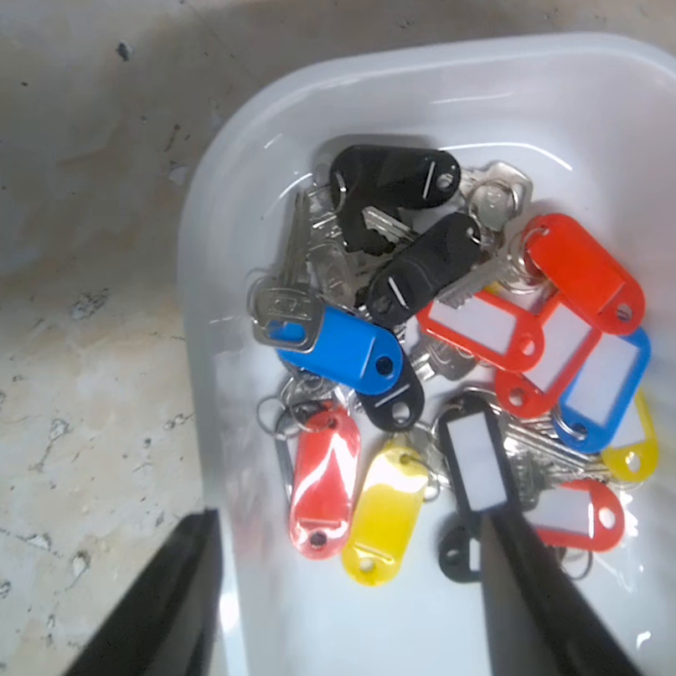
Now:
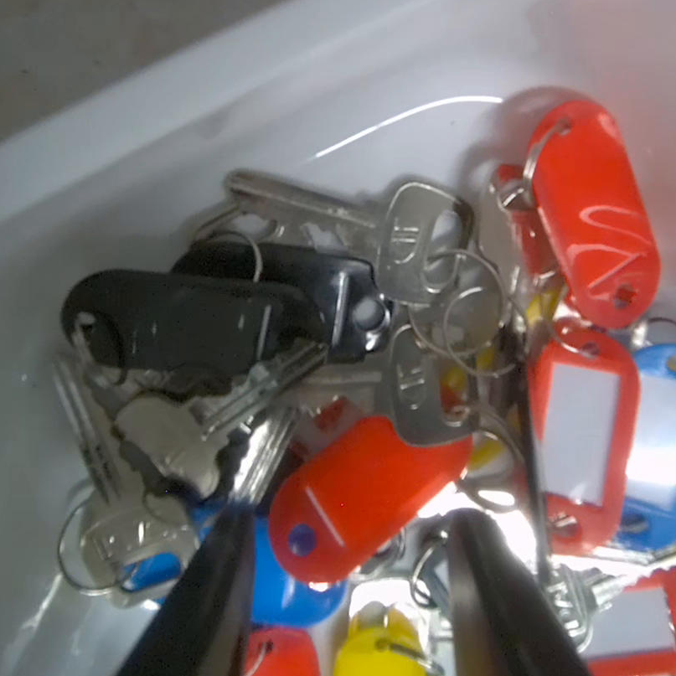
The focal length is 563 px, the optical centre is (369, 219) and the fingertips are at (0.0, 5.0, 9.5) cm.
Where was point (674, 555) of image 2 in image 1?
[599, 464]
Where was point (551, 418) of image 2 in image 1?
[546, 334]
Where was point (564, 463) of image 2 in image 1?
[546, 365]
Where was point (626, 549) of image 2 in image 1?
[569, 447]
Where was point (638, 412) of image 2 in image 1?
[594, 349]
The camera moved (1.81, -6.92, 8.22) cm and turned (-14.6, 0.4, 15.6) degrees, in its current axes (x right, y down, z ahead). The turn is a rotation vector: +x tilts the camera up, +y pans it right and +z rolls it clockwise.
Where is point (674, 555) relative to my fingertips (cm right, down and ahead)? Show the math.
Same point in image 1: (599, 464)
Lens distortion: small
Corrected for the turn = (599, 464) rotated by (14.6, -0.4, -15.6) degrees = (616, 244)
Parallax in y = 244 - 555 = -311 px
Pixels from centre = 244 - 219 = 25 px
Depth = (focal length · move down - pixels from centre · move ahead) / parallax = (563 · (-6.92) - 25 · 8.22) / (-311) = (-3895.96 - 205.5) / (-311) = -4101.46 / (-311) = 13.2 cm
Right of the camera ≈ 7.2 cm
Down from the camera ≈ 7.4 cm
Offset = (right, down, depth) - fingertips = (7.2, 7.4, 13.2) - (0.0, 5.0, 9.5) = (7.2, 2.4, 3.7) cm
Between the fingers? no
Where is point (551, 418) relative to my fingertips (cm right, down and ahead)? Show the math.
Same point in image 1: (546, 334)
Lens distortion: small
Corrected for the turn = (546, 334) rotated by (14.6, -0.4, -15.6) degrees = (545, 140)
Parallax in y = 140 - 418 = -278 px
Pixels from centre = 140 - 219 = -79 px
Depth = (focal length · move down - pixels from centre · move ahead) / parallax = (563 · (-6.92) - (-79) · 8.22) / (-278) = (-3895.96 - (-649.38)) / (-278) = -3246.58 / (-278) = 11.7 cm
Right of the camera ≈ 3.8 cm
Down from the camera ≈ 3.9 cm
Offset = (right, down, depth) - fingertips = (3.8, 3.9, 11.7) - (0.0, 5.0, 9.5) = (3.8, -1.1, 2.2) cm
Between the fingers? no
